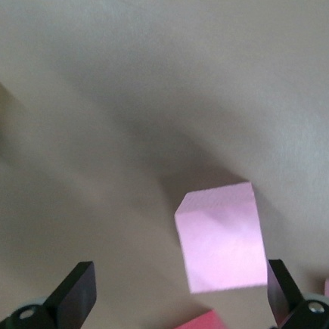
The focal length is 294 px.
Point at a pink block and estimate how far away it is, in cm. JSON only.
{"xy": [218, 236], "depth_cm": 21.1}
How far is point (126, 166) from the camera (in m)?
0.274
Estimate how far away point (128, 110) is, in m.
0.267
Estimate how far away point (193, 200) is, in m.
0.240
